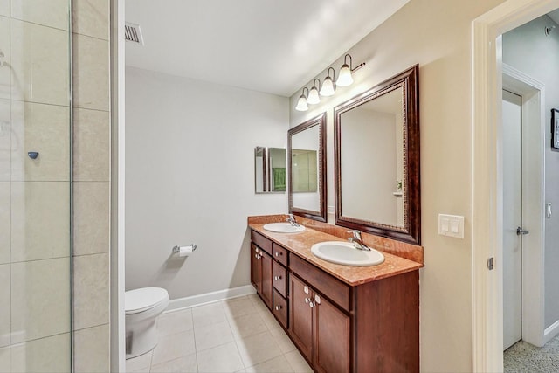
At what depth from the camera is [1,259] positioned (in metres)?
0.66

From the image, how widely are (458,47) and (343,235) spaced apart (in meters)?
1.50

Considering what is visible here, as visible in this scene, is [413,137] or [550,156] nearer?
[413,137]

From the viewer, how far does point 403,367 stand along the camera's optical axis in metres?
1.28

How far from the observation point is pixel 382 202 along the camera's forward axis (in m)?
1.64

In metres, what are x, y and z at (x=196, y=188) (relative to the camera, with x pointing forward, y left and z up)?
(2.46, 0.93, -0.02)

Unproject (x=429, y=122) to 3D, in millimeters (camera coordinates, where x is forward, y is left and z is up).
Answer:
(1311, -897, 382)

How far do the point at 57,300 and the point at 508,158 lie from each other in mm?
2666

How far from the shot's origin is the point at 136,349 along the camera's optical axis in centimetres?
173

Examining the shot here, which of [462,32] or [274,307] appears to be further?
[274,307]

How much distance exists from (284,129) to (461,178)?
2.11 m

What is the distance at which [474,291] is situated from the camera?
1.10 m

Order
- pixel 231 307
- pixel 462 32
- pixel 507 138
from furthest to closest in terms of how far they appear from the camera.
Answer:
pixel 231 307 > pixel 507 138 > pixel 462 32

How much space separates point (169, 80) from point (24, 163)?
1.99 m

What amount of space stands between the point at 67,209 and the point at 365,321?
54.8 inches

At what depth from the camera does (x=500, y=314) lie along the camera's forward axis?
1104 millimetres

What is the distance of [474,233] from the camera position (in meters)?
1.10

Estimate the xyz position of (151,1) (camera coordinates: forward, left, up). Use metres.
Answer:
(1.41, 0.82, 1.19)

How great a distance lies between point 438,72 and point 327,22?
0.85 m

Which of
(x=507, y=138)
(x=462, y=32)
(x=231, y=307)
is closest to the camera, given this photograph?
(x=462, y=32)

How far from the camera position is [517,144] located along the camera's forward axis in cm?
170

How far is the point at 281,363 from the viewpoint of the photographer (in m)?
1.61

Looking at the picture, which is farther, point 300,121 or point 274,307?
point 300,121
